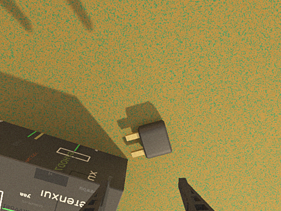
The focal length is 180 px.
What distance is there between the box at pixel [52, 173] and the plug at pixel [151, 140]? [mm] 102 mm
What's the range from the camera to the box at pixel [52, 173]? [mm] 170 mm
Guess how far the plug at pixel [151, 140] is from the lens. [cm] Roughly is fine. 20 cm
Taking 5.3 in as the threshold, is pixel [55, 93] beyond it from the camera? Yes
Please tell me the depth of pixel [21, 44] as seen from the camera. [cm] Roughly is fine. 20 cm
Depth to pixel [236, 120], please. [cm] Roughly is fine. 22 cm
